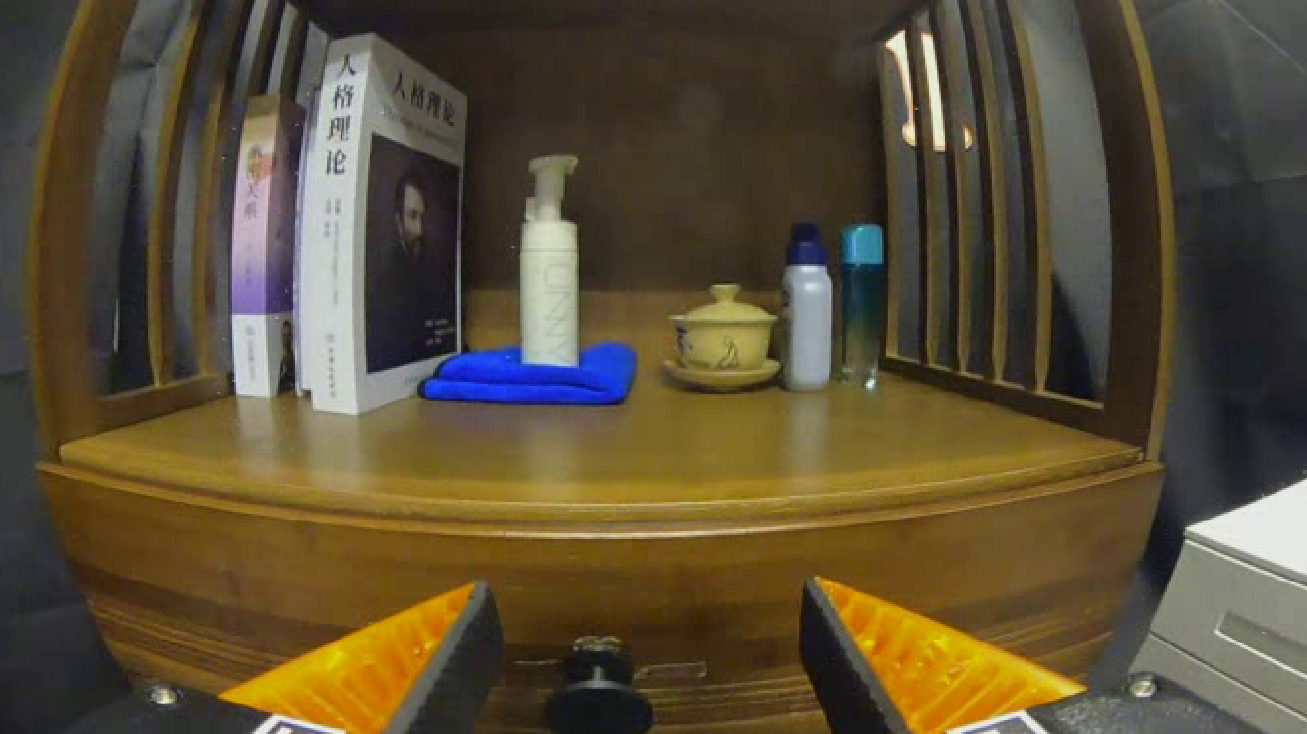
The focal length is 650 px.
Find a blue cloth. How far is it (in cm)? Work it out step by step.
Location: (479, 374)
Edge pixels: (435, 373), (634, 373)
Span in pixels = 634 - 435 = 199 px
Physical span ≈ 13.6 cm
Distance from the camera = focal length * physical span / span in pixels = 650 * 13.6 / 199 = 44.4 cm
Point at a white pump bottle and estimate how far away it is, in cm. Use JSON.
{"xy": [548, 237], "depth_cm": 46.3}
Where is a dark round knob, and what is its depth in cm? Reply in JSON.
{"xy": [601, 713], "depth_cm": 17.9}
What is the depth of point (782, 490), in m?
0.240
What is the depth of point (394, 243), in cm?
40.0
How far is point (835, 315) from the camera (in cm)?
52.1
